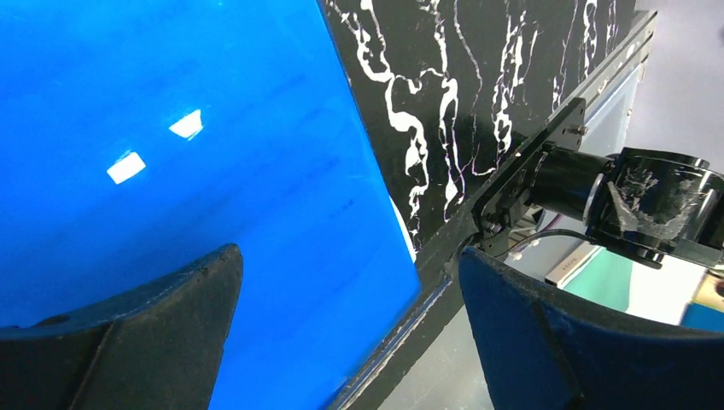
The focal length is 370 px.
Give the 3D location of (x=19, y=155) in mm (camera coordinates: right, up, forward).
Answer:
(-102, 16, 111)

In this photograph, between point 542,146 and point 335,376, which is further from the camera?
point 542,146

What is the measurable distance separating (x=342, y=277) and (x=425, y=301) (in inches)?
4.72

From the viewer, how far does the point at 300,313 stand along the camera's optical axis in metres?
0.214

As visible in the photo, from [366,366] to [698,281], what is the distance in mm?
2843

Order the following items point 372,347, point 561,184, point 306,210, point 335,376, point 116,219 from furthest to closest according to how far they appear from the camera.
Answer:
point 561,184
point 372,347
point 335,376
point 306,210
point 116,219

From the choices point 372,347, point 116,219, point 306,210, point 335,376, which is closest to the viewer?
point 116,219

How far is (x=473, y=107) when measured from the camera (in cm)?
26.8

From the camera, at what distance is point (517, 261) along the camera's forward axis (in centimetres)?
44.2

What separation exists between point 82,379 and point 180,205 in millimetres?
94

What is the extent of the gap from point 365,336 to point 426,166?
5.12 inches

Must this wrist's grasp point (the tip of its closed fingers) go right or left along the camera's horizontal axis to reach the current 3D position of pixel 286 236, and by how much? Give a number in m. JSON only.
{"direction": "left", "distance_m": 0.033}

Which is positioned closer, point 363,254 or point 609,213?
point 363,254

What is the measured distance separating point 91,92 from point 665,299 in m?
2.906

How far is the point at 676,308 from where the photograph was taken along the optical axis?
213.6 centimetres

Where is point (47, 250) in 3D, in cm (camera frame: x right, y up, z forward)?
(-10.5, -1.4, 12.4)

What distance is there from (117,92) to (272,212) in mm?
80

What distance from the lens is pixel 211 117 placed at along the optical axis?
0.144 metres

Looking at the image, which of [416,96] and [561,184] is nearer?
[416,96]

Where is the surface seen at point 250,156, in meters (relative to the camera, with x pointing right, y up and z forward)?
(-0.046, 0.023, 0.161)

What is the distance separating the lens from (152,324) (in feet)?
0.275

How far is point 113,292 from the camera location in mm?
142

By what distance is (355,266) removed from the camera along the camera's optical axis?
0.765 ft

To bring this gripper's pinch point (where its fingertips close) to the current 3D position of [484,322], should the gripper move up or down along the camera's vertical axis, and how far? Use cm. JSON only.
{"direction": "down", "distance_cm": 2.0}

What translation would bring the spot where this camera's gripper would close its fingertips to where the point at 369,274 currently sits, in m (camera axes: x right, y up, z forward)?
(0.012, -0.026, 0.096)

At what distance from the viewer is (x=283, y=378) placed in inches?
8.84

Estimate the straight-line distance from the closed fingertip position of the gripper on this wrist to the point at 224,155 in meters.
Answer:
0.066
